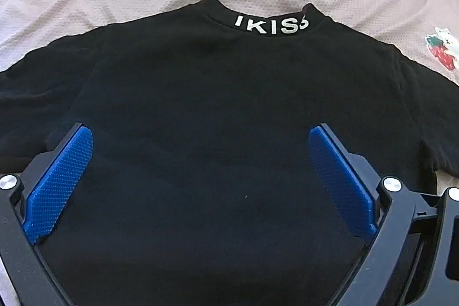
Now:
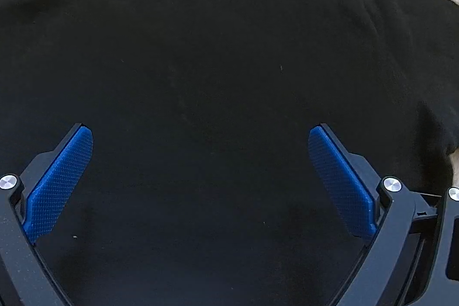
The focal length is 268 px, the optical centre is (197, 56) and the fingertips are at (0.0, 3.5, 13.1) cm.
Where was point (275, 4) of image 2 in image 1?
[353, 76]
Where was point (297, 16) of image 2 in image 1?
[364, 84]
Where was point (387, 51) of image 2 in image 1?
[407, 109]
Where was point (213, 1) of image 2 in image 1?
[323, 70]
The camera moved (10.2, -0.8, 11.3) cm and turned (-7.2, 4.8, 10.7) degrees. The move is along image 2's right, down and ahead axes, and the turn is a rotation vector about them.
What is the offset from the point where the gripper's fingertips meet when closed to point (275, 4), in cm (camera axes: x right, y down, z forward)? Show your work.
Same point in image 1: (353, 76)
Lens distortion: too large to triangulate
Depth ≈ 16.2 cm
Right of the camera ≈ 4.9 cm
Down from the camera ≈ -3.2 cm
From the fingertips = (right, down, depth) - fingertips = (4.9, -3.2, 16.2) - (0.0, 3.5, 13.1) = (4.9, -6.7, 3.1) cm
Would the fingertips close on that exact spot? no
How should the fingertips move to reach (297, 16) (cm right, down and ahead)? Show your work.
Same point in image 1: (364, 84)
Lens distortion: too large to triangulate
Depth ≈ 15.8 cm
Right of the camera ≈ 6.3 cm
Down from the camera ≈ -2.5 cm
From the fingertips = (right, down, depth) - fingertips = (6.3, -2.5, 15.8) - (0.0, 3.5, 13.1) = (6.3, -6.0, 2.7) cm
Would the fingertips close on that exact spot? no
